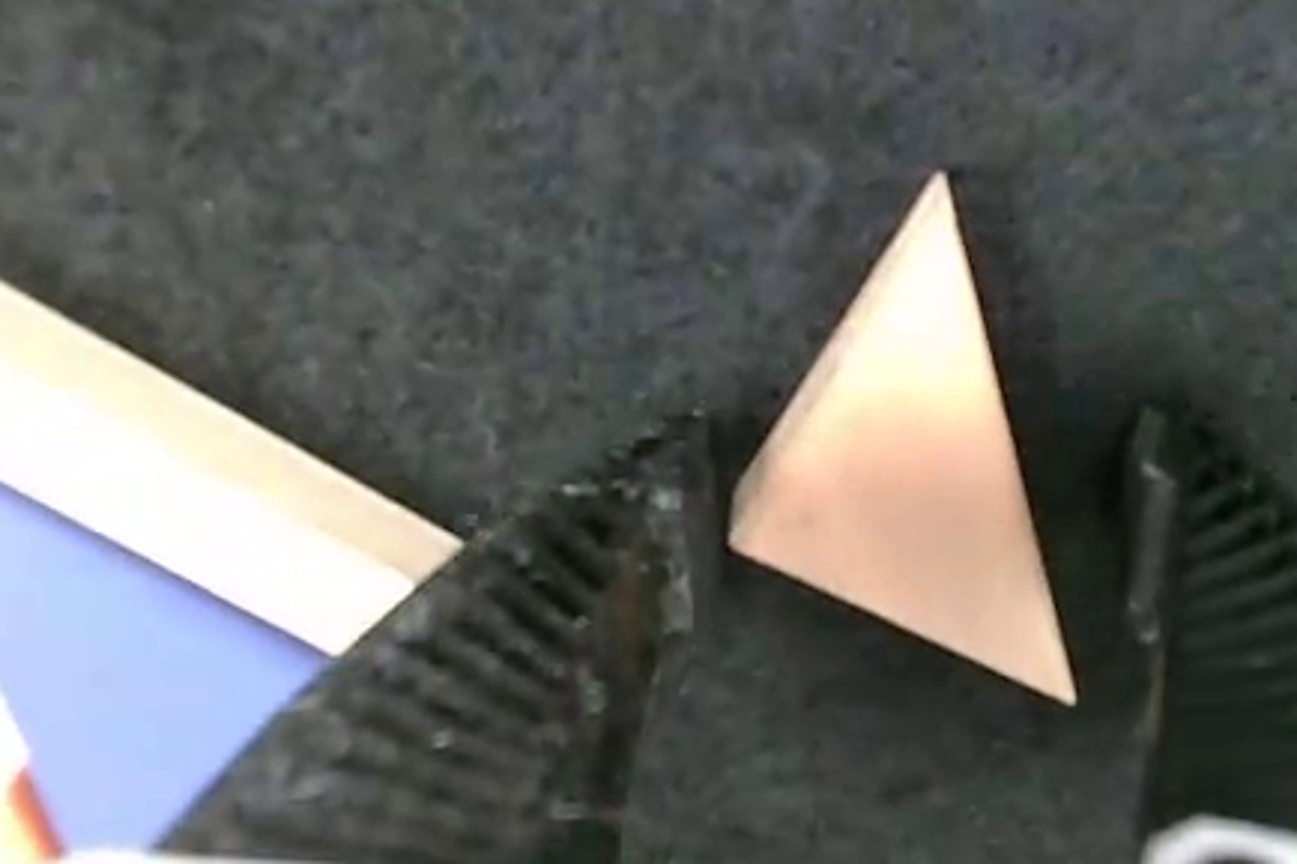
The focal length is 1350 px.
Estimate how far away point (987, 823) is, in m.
0.136
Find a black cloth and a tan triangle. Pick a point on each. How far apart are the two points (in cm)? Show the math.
Black cloth: at (443, 7), depth ≈ 10.3 cm
Tan triangle: at (883, 494), depth ≈ 11.0 cm
Difference in the image plane ≈ 5.1 cm
Depth difference = 11.0 - 10.3 = 0.7 cm
Distance = √(difference in the image plane² + depth difference²) = √(5.1² + 0.7²) = 5.1 cm
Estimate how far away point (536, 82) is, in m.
0.105
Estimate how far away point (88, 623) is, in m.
0.118
